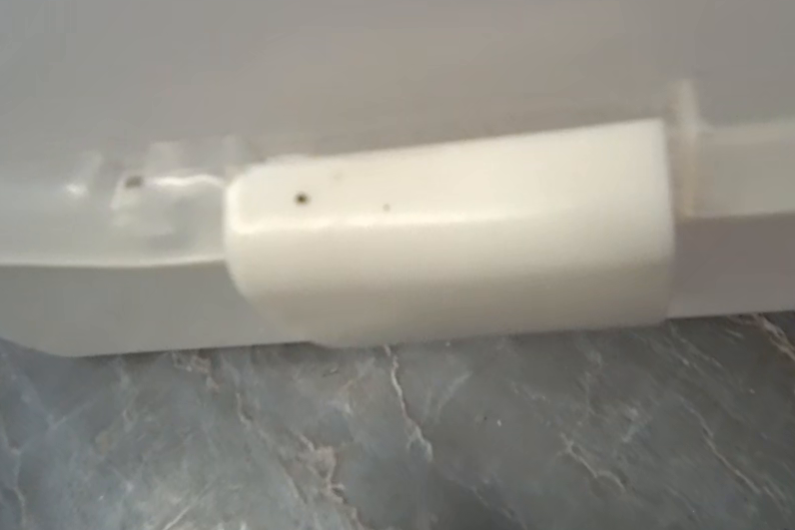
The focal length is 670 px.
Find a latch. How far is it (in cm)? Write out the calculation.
Pixel: (450, 239)
Opposite edges: (227, 267), (673, 218)
Size in pixels = sqrt((673 - 227)^2 + (267 - 218)^2) = 449 px
True size ≈ 4.7 cm
Depth = focal length * true size / size in pixels = 670 * 4.7 / 449 = 7.0 cm
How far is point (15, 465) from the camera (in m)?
0.156
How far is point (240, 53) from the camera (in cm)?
6.6
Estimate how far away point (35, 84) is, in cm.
6.8
